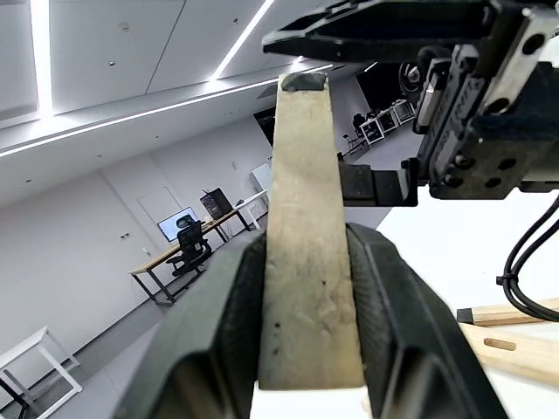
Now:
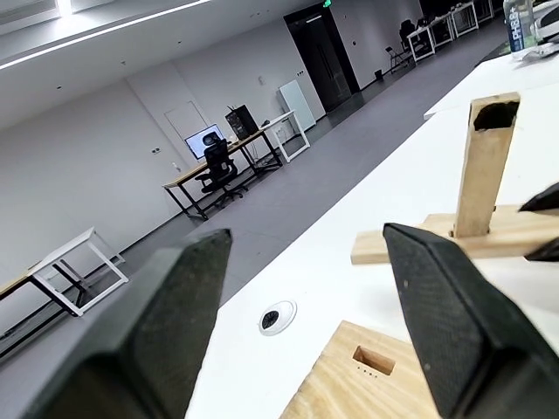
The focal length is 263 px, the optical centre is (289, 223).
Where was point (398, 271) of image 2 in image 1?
on the gripper
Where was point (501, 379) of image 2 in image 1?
on the gripper
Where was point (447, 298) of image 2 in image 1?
on the gripper
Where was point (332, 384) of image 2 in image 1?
out of view
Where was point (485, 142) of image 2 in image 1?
moved
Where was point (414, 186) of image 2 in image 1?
hidden
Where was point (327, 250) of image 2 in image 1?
hidden
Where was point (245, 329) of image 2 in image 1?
out of view
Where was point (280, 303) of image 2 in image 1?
out of view
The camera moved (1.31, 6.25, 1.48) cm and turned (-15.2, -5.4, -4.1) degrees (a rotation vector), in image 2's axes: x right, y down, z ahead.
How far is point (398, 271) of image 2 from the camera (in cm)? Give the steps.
Match in image 1: it moves with the camera, so can't triangulate
Depth ≈ 8.6 cm
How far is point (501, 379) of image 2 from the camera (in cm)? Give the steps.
Match in image 1: it moves with the camera, so can't triangulate
Depth ≈ 4.8 cm
